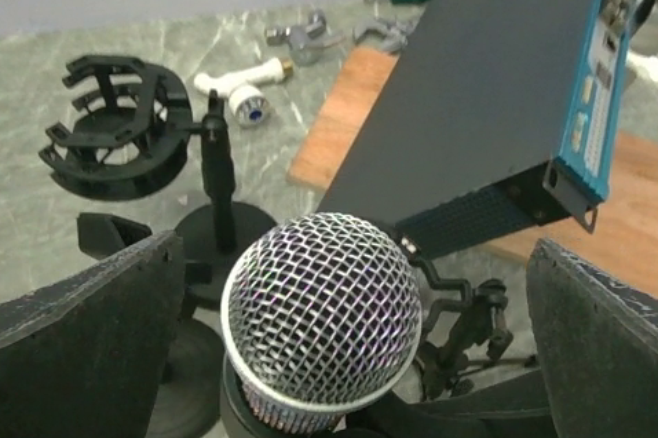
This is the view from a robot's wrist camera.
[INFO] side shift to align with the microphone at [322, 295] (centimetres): left by 0.8
